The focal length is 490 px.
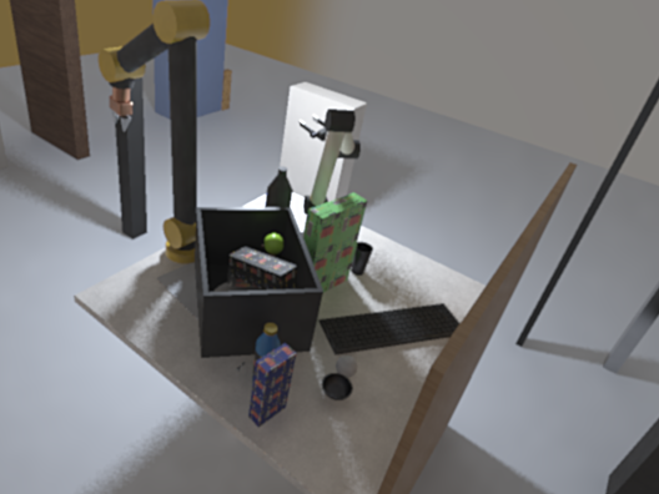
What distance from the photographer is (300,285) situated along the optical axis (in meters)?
1.421

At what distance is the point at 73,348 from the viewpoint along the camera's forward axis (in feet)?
6.830

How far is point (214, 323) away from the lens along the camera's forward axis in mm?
1217

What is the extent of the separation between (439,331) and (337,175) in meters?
1.592

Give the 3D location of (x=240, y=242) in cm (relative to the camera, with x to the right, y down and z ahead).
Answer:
(-29.2, -1.4, 156.7)

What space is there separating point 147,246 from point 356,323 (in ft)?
5.621

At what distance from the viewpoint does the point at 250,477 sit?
1804 mm

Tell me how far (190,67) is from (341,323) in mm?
838

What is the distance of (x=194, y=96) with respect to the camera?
4.287ft

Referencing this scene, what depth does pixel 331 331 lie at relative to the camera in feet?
4.700

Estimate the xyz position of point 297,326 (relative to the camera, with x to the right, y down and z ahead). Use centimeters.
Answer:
(-8.7, 20.8, 130.0)

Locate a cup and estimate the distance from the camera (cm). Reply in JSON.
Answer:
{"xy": [361, 258], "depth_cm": 164.5}

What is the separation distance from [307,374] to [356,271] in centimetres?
47.5

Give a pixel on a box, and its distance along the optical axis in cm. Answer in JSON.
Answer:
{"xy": [262, 271], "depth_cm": 132.1}

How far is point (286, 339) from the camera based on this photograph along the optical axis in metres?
1.321

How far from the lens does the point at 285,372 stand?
3.642 feet

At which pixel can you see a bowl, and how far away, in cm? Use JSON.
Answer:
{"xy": [337, 386], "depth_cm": 129.5}
